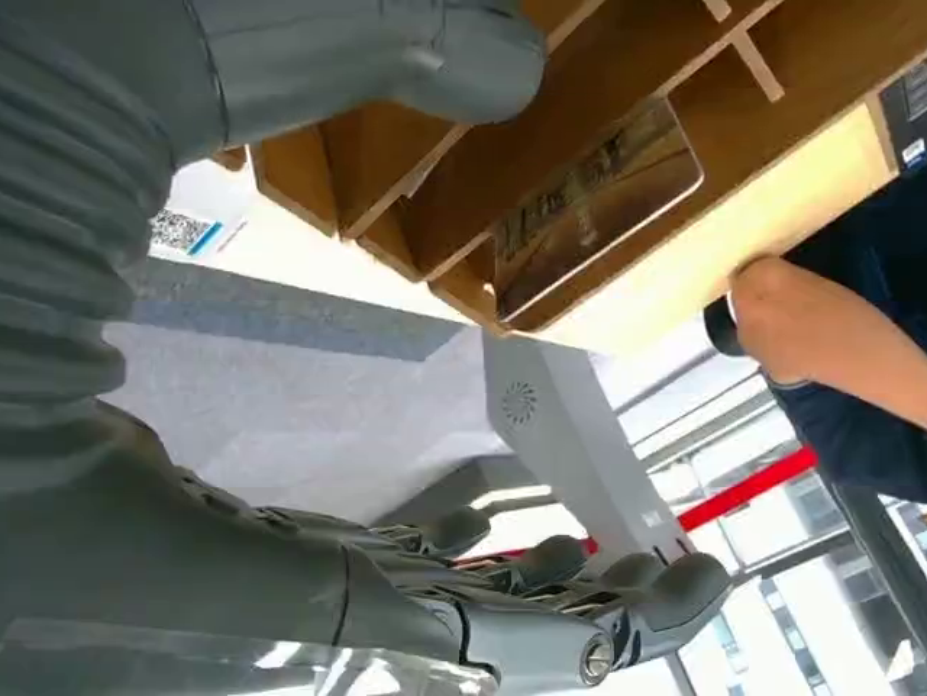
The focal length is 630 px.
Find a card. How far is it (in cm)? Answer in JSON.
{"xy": [596, 203], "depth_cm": 14.6}
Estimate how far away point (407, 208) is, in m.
0.186
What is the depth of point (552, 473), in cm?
130.8
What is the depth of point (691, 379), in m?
3.154
